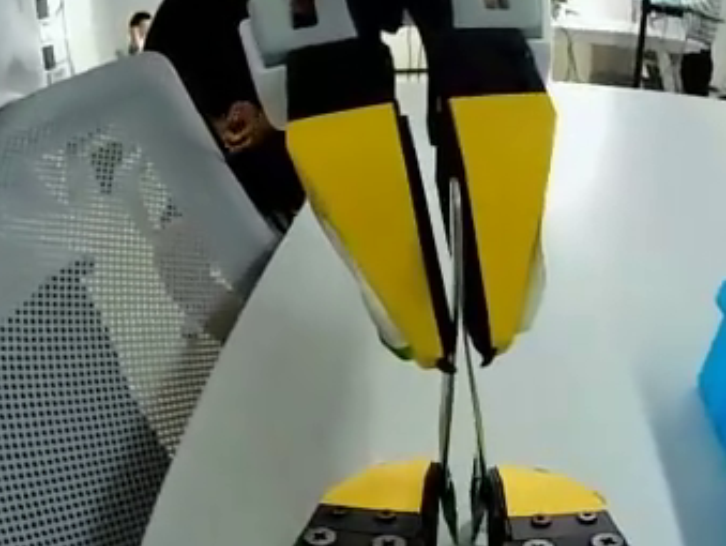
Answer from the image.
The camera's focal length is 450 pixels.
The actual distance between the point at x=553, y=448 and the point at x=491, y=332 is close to 11.2 cm.
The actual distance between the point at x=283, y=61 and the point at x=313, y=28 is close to 1.0 cm.
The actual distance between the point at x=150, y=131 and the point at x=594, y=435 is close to 28.0 cm.
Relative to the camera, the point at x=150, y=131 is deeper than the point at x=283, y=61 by 15.2 cm.
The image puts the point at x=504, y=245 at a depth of 7.0 cm.
